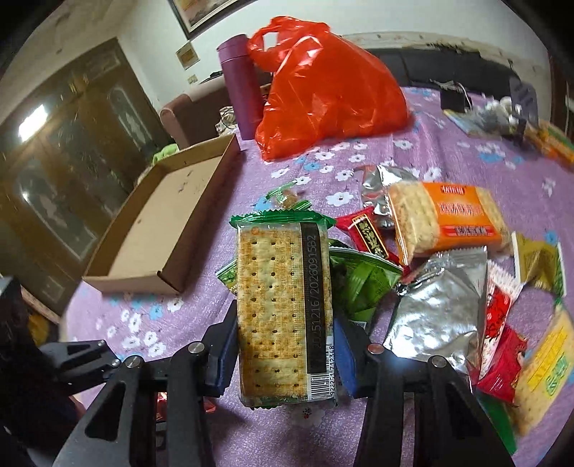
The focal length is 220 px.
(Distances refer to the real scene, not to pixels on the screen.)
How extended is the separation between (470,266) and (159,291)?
274mm

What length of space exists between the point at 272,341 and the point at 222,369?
3.1 cm

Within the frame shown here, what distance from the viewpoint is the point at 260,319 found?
9.8 cm

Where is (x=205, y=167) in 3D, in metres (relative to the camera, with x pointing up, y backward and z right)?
(0.150, -0.372, -0.145)

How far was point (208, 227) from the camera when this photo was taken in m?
0.258

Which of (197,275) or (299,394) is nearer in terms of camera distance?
(299,394)

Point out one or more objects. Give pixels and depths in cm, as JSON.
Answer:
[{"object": "silver packet", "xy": [438, 309], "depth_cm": 9.7}, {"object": "orange pack", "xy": [448, 219], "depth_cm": 12.1}, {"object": "long cracker pack", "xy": [280, 280], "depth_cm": 10.3}]

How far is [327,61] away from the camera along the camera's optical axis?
209 mm

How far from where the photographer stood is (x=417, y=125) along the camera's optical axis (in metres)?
0.245

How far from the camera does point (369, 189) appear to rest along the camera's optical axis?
0.181m

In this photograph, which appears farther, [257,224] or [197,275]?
[197,275]

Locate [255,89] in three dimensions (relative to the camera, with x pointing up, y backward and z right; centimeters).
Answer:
(29.9, -33.6, -5.3)

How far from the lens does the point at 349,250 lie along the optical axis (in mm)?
134

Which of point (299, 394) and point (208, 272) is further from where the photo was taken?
point (208, 272)

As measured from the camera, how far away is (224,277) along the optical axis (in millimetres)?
175

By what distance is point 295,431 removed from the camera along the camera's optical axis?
10.0 centimetres

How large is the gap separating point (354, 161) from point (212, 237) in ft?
0.634

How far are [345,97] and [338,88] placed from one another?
1.7 cm
